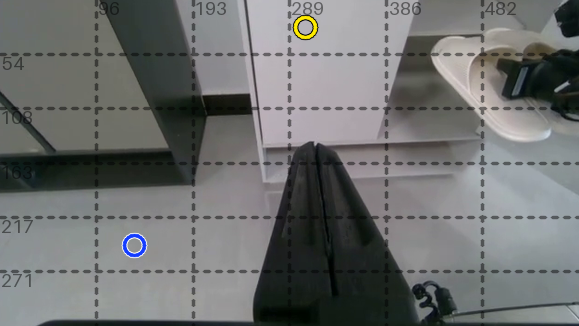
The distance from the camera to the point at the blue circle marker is 0.703 m.
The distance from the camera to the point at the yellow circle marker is 0.492 m.
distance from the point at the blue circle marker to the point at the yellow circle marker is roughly 0.607 m
